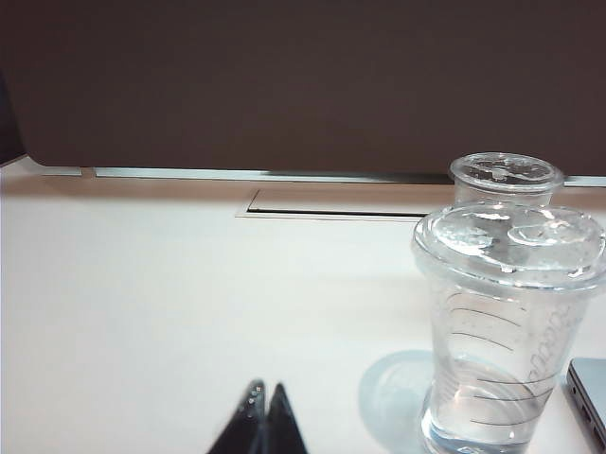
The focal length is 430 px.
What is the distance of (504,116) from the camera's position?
64.0 cm

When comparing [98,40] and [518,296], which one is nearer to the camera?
[518,296]

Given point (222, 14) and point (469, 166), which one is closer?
point (469, 166)

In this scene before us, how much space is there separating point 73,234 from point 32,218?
0.339 feet

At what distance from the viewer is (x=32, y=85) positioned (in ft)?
2.21

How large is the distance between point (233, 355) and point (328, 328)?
3.37 inches

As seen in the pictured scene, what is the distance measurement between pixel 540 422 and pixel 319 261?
0.27 m

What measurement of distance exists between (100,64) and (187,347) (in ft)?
1.62

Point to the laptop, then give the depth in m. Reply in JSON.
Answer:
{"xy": [589, 398], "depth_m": 0.284}

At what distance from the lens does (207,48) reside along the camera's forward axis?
0.62 m

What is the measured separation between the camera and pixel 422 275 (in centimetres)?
46.3

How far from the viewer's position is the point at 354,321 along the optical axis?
0.39 meters

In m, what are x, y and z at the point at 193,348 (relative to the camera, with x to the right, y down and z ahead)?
(-0.099, 0.102, 0.364)

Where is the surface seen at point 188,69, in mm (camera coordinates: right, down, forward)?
(-181, -236, 640)

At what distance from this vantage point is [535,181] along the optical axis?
1.213 ft

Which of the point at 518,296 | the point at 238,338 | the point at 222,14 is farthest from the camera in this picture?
the point at 222,14

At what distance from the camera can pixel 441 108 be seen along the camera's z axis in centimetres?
64.0

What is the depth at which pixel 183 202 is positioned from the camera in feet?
2.17
